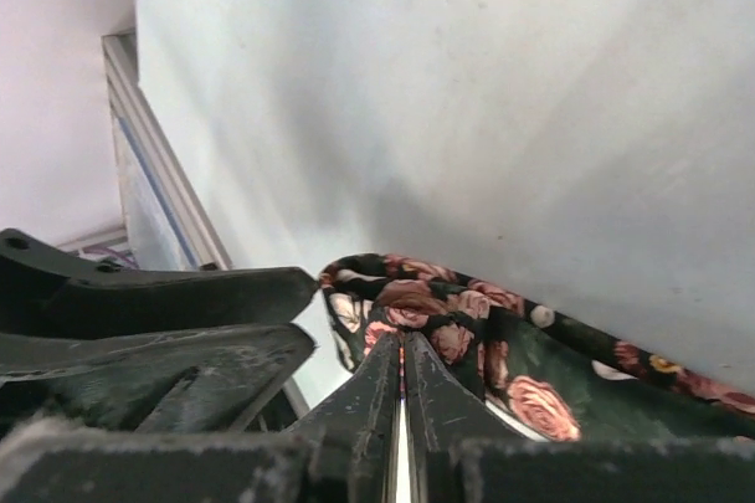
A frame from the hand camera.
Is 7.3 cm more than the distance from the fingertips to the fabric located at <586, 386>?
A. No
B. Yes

B.

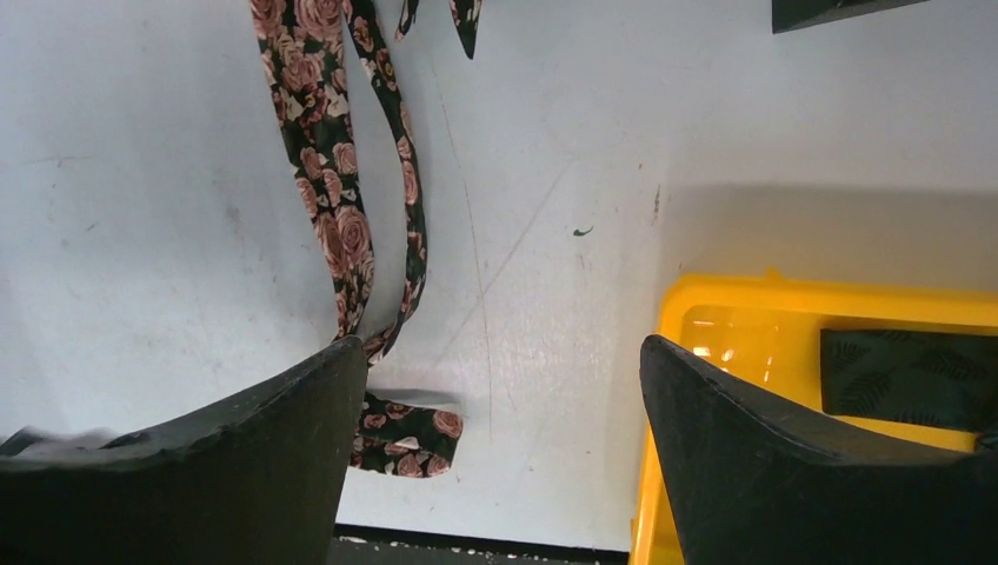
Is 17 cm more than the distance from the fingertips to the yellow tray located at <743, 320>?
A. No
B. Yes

A.

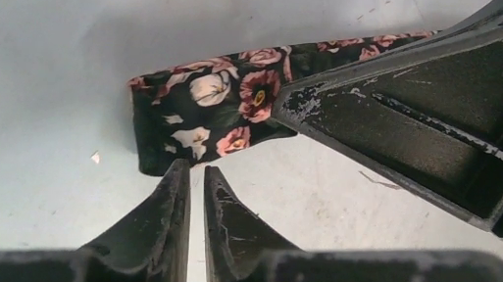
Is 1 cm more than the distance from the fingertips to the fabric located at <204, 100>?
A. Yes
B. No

B.

